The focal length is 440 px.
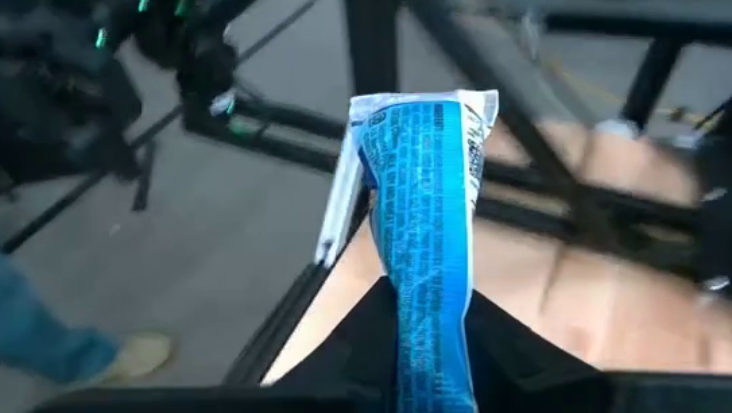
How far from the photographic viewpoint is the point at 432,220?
3.74 inches

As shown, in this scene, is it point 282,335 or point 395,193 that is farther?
point 282,335

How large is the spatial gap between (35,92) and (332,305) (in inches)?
11.45

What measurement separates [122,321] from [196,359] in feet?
1.03

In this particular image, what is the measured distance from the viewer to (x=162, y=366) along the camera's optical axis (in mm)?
1277

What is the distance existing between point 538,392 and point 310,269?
0.38m

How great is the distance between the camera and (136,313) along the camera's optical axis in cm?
141.5

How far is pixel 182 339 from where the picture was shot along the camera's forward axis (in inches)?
52.61

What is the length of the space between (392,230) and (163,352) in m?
1.36

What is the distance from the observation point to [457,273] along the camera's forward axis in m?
0.09

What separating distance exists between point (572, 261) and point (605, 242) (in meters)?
0.04

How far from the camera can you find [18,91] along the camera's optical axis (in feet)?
1.11

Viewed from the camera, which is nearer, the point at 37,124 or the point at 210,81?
the point at 37,124

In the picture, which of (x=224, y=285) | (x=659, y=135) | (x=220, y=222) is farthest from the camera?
(x=220, y=222)

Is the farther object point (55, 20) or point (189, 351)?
point (189, 351)

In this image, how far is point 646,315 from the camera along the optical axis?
1.166 ft

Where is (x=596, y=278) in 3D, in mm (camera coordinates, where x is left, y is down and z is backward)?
(-207, 65, -384)

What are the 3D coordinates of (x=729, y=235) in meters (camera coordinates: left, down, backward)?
(-0.311, 0.025, -0.362)

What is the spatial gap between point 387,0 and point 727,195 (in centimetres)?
34.8

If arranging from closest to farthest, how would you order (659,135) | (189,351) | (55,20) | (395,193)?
(395,193) < (55,20) < (659,135) < (189,351)

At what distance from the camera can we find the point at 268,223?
5.351 ft

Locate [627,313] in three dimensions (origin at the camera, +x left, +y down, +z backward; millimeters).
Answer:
(-220, 90, -358)

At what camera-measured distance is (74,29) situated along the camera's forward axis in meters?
0.35
